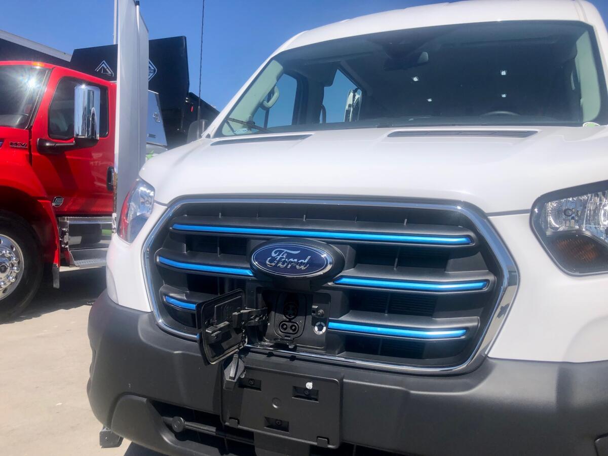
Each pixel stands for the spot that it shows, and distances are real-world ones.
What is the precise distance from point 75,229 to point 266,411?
4451 mm

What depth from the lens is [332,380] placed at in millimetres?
1624

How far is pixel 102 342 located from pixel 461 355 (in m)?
1.34

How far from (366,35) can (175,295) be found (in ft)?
6.51

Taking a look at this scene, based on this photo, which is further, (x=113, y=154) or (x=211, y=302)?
(x=113, y=154)

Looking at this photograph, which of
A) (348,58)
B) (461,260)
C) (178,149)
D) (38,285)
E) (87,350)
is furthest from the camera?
(38,285)

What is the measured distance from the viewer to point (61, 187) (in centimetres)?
531

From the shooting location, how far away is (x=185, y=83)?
8727 mm

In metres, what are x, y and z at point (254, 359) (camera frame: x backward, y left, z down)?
(-1.77, 0.17, 0.44)

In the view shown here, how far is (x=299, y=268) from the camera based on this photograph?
1.71m

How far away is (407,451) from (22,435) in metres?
2.21

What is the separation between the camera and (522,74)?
2.80 metres

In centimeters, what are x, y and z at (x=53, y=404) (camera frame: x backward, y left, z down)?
(-314, 150, 106)

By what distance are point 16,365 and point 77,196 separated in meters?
2.27

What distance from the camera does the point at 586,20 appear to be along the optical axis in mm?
2660

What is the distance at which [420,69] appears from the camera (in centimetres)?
296

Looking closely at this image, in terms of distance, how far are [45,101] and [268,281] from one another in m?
4.42

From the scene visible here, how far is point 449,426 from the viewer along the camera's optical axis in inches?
58.7

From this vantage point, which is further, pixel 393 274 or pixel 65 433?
pixel 65 433

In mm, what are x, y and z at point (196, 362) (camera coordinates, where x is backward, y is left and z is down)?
(-1807, 371, 464)

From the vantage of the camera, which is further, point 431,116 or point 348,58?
point 348,58

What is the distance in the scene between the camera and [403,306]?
5.58 feet

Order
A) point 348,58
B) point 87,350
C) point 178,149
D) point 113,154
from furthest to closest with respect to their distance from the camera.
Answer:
point 113,154
point 87,350
point 348,58
point 178,149
